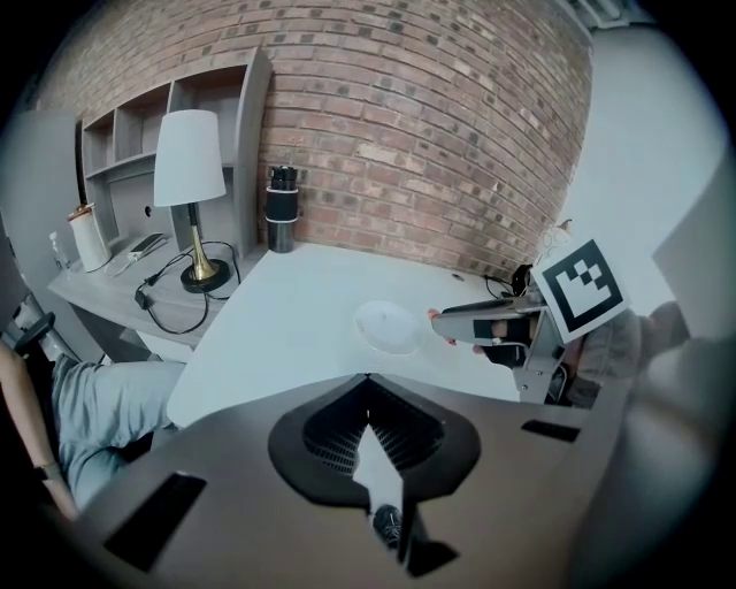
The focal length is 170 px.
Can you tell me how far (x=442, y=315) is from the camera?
0.643ft

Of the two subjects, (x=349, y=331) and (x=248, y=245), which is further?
(x=248, y=245)

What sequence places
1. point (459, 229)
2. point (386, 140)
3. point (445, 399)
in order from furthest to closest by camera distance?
point (459, 229) → point (386, 140) → point (445, 399)

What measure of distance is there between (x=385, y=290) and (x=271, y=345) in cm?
31.2

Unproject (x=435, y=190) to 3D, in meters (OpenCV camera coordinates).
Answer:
(0.240, -0.353, 0.532)

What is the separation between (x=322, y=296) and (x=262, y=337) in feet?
0.53

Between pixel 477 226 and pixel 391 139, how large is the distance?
471mm

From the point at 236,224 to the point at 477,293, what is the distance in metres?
0.85

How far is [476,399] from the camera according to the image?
0.06 metres

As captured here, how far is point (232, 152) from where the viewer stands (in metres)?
0.29

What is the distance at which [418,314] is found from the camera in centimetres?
42.1

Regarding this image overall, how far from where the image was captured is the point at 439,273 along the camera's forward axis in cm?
67.0

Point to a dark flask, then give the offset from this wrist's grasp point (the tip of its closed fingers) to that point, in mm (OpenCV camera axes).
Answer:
[281,209], offset (-239, -276, 309)

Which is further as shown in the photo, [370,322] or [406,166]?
[406,166]

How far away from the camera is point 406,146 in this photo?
442 millimetres

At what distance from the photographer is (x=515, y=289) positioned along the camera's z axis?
69.6 centimetres

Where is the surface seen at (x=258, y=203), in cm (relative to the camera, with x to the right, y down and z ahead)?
(-36.4, -30.0, 49.4)

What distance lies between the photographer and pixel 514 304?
0.15 m
